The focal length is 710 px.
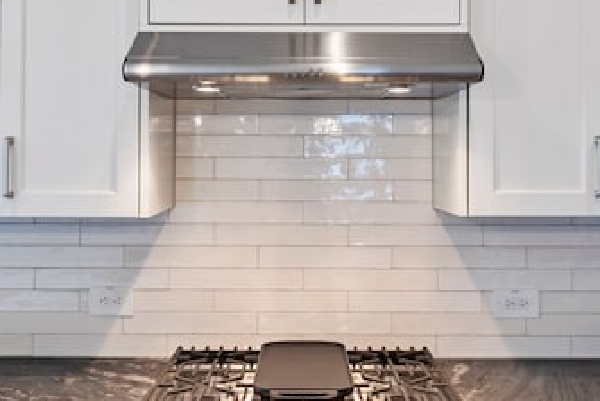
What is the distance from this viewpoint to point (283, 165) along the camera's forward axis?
2105mm

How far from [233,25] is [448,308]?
3.45 feet

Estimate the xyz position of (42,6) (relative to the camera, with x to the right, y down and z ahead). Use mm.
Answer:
(-637, -481, 1728)

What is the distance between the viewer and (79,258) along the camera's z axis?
6.99 ft

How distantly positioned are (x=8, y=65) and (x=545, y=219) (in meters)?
1.54

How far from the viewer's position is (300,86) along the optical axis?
5.90 feet

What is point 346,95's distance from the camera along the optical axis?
2.05 m

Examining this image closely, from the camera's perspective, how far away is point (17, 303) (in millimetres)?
2136

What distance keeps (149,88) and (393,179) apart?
0.77 meters

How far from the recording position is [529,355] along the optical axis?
83.8 inches

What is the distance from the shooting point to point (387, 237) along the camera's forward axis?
2.11 m

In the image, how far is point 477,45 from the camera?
1.73m

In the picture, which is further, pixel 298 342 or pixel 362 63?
pixel 298 342

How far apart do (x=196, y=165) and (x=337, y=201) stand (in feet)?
1.42

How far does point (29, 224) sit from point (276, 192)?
74 cm

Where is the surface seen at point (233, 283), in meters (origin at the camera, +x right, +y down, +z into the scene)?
(-0.20, 0.24, 2.12)

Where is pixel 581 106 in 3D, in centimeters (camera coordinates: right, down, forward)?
(69, -23, 173)

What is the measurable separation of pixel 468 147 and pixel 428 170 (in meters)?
0.36

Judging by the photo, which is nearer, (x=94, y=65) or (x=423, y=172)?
(x=94, y=65)

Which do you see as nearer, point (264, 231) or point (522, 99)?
point (522, 99)

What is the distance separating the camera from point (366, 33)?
5.47 ft
